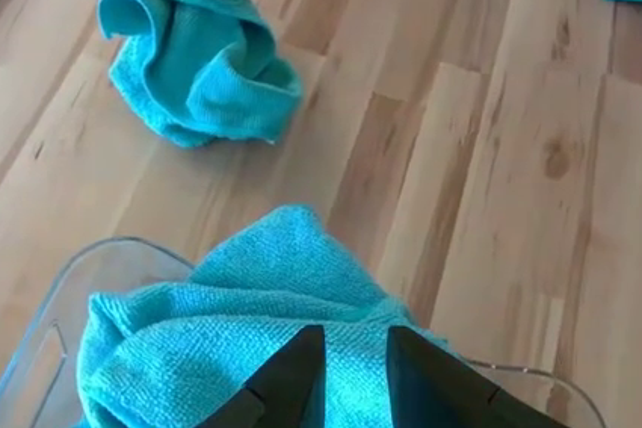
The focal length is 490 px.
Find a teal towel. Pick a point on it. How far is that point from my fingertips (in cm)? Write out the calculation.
Where the fingertips would meet: at (361, 351), depth ≈ 11.0 cm
Teal towel: at (203, 80), depth ≈ 30.3 cm
Ahead = object depth − fingertip depth = 30.3 − 11.0 = 19.3 cm
Right of the fingertips ≈ -8.0 cm
Down from the fingertips ≈ -13.4 cm
Total distance = √(ahead² + right² + down²) = √(19.3² + (-8.0)² + (-13.4)²) = 24.8 cm
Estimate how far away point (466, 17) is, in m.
0.416
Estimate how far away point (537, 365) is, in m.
0.329
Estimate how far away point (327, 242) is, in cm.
23.3
